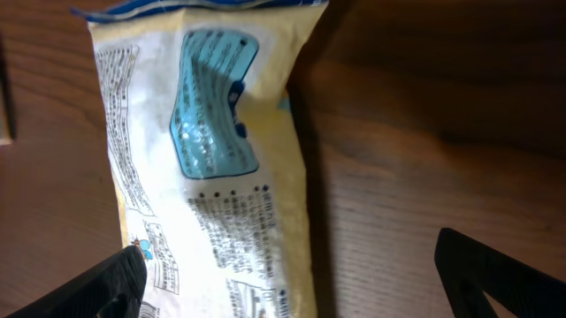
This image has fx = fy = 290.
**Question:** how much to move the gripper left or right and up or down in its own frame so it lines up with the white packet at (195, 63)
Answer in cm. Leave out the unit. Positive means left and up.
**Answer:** [+3, +6]

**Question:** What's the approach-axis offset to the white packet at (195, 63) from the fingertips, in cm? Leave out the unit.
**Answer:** 4

